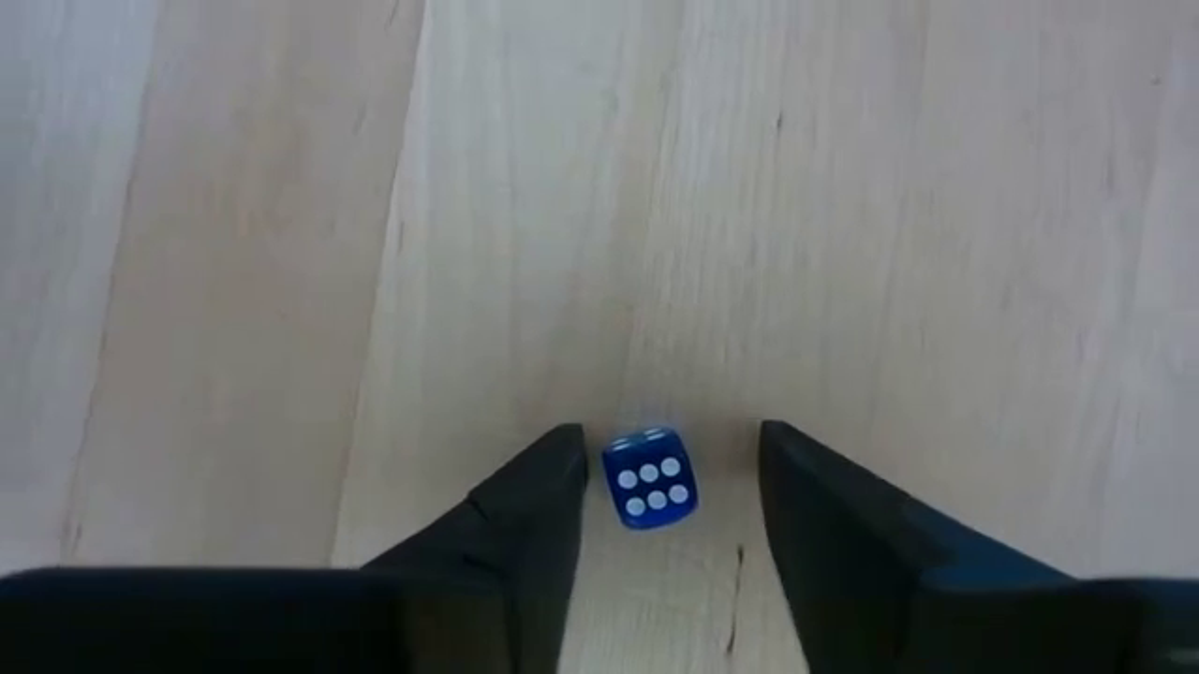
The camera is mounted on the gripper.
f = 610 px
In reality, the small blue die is 1.3 centimetres wide.
